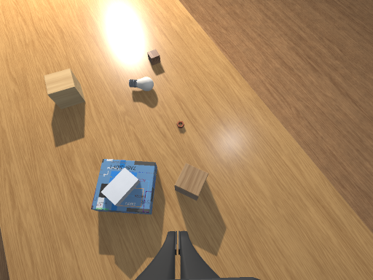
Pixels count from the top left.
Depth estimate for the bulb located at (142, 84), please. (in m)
0.426 m
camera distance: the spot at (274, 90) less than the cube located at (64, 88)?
No
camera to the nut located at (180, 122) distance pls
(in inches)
16.4 in
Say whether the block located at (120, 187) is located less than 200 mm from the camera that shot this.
No
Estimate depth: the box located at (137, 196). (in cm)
32.7 cm
